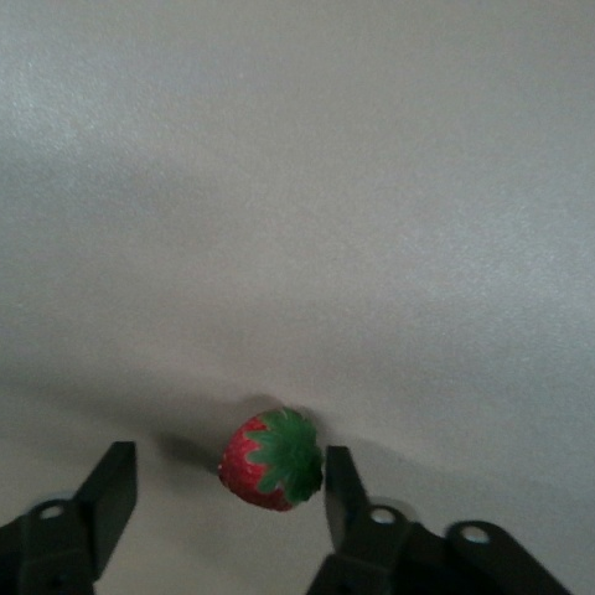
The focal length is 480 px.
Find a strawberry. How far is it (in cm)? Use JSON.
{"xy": [272, 461], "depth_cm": 14.0}
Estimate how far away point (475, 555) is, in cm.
9.8
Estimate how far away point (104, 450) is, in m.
0.165
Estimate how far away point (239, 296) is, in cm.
15.7
